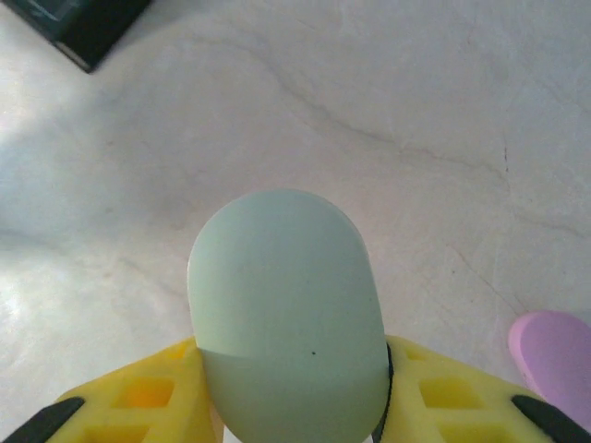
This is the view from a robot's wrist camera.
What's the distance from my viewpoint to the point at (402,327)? 9.2 in
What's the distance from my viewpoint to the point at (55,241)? 12.0 in
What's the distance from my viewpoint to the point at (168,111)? 12.1 in
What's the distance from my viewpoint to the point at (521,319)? 8.3 in
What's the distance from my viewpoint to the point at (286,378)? 2.9 in
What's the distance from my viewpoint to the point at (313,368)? 2.8 in
